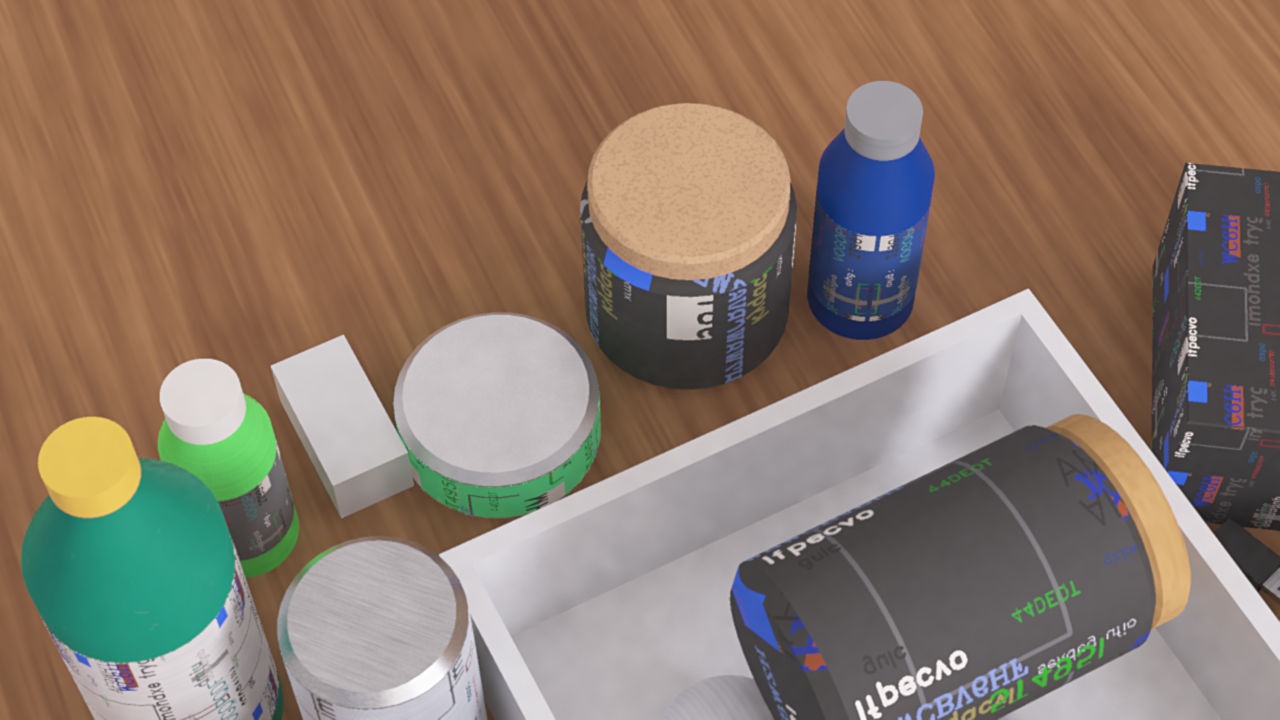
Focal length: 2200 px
Operator: Is the jar located at (967, 584) more in the foreground than the bottle located at (871, 215)?
Robot: yes
Operator: Verify: pixel (410, 685) has smaller depth from the camera than the can located at (498, 414).
Robot: yes
Operator: Based on this photo, what's the distance between the bottle located at (871, 215) and the jar located at (967, 584) in millimeters?
Robot: 198
Operator: Find the depth of pixel (1164, 455). I need it in millimeters.
Robot: 894
Operator: Estimate how far from the lens pixel (62, 503) is. I need it in millimeters.
Robot: 704
